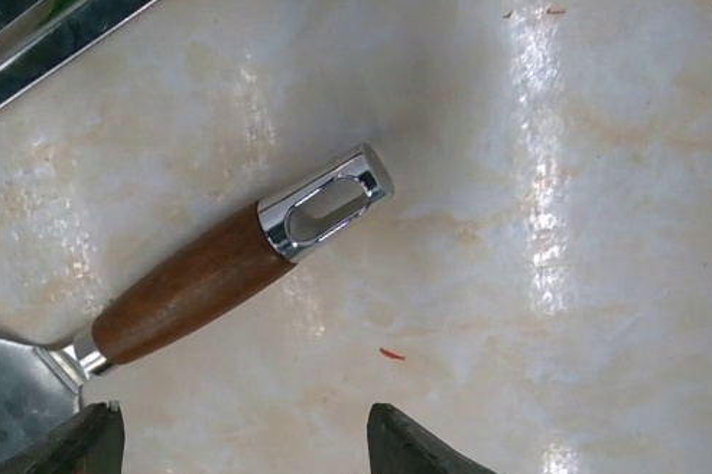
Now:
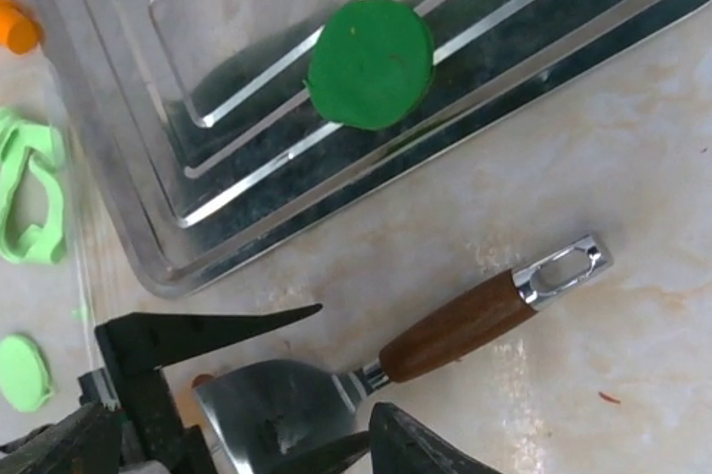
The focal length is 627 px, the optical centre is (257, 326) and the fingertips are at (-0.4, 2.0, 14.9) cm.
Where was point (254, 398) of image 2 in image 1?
out of view
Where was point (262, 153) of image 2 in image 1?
out of view
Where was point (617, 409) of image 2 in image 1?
[401, 366]
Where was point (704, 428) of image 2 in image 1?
[497, 381]
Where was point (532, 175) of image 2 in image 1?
[273, 53]
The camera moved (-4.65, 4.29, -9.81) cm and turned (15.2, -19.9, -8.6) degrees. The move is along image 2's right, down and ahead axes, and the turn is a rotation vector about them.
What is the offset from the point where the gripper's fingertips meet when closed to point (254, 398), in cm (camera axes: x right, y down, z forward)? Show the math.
In image 1: out of view, so can't triangulate
Depth ~ 36.1 cm
Right of the camera = (x - centre x) * depth / focal length = (254 - 257) * 36.1 / 627 = -0.2 cm
Down from the camera = (y - centre y) * depth / focal length = (398 - 326) * 36.1 / 627 = 4.1 cm
Offset = (right, down, depth) - fingertips = (-0.2, 4.1, 36.1) - (-0.4, 2.0, 14.9) = (0.2, 2.1, 21.2) cm
Between the fingers? no
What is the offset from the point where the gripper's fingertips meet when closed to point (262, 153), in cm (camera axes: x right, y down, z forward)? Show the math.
In image 1: out of view, so can't triangulate
Depth ~ 35.2 cm
Right of the camera = (x - centre x) * depth / focal length = (262 - 257) * 35.2 / 627 = 0.3 cm
Down from the camera = (y - centre y) * depth / focal length = (153 - 326) * 35.2 / 627 = -9.7 cm
Offset = (right, down, depth) - fingertips = (0.3, -9.7, 35.2) - (-0.4, 2.0, 14.9) = (0.7, -11.7, 20.3) cm
Between the fingers? no
